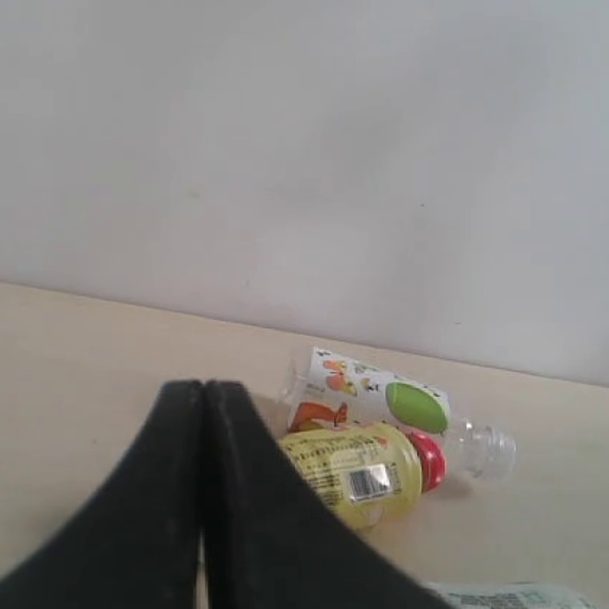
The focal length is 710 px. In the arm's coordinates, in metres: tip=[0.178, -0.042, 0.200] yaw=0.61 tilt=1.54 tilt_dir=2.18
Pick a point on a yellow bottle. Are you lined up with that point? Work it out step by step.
Yellow bottle: at (358, 464)
Spot straight below the gripper: below the image
Offset right in the image ≈ 0.148 m
Offset up in the image ≈ 0.266 m
Image right, in the arm's axes = (cos(yaw), sin(yaw)) = (cos(0.61), sin(0.61)) = (0.820, 0.573)
Image up, in the arm's axes = (-sin(yaw), cos(yaw)) = (-0.573, 0.820)
Move = offset right * image right + offset up * image up = 0.148 * (0.820, 0.573) + 0.266 * (-0.573, 0.820) = (-0.031, 0.303) m
New position = tip + move = (0.178, -0.042) + (-0.031, 0.303) = (0.147, 0.261) m
Distance to move = sqrt((-0.031)^2 + 0.303^2) = 0.305 m
Lined up (within 0.02 m)? 0.305 >= 0.02, so no
